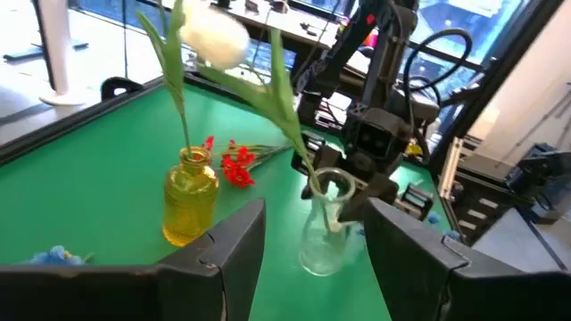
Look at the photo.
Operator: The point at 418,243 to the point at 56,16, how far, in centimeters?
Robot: About 260.5 cm.
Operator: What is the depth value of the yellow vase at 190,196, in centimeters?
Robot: 34.4 cm, roughly.
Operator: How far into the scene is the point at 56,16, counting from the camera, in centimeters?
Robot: Approximately 189.6 cm.
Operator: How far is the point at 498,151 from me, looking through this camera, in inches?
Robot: It's about 127.0 in away.
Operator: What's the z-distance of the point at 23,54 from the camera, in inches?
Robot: 97.8 in from the camera.
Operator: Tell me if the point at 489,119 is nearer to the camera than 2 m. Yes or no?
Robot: No
